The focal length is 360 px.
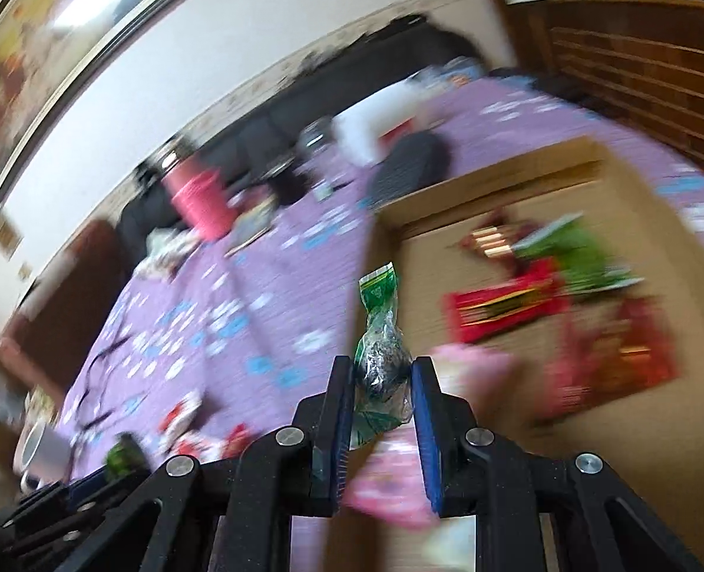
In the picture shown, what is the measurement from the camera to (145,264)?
64.8 cm

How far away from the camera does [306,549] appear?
16.2cm

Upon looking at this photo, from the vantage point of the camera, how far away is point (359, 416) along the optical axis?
117 millimetres

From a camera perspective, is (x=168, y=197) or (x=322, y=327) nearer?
(x=322, y=327)

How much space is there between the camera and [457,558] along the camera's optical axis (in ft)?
0.363

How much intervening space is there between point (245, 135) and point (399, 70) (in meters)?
0.693

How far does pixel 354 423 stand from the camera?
0.382ft

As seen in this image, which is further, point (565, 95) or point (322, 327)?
point (565, 95)

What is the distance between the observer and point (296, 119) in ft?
4.461

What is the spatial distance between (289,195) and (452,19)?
4.724 ft

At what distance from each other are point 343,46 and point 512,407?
1.661m

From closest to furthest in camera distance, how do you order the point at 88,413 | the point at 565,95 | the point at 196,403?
1. the point at 196,403
2. the point at 88,413
3. the point at 565,95

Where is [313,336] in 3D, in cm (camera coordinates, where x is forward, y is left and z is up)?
(28.8, 3.1, -4.0)

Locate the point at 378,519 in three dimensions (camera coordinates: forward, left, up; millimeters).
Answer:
(155, -11, -118)

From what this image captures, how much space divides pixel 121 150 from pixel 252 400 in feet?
6.090

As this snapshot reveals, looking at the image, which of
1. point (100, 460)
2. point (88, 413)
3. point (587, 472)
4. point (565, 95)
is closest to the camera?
point (587, 472)

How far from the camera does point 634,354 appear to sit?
4.92 inches

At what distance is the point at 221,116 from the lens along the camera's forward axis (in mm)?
1506

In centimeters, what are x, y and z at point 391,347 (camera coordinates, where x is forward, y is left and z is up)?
(12.1, -1.3, -2.1)

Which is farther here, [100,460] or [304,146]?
[304,146]

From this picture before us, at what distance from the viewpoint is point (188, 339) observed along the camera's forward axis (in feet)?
1.289

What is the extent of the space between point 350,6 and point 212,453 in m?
1.716

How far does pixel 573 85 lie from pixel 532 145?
89.1 cm
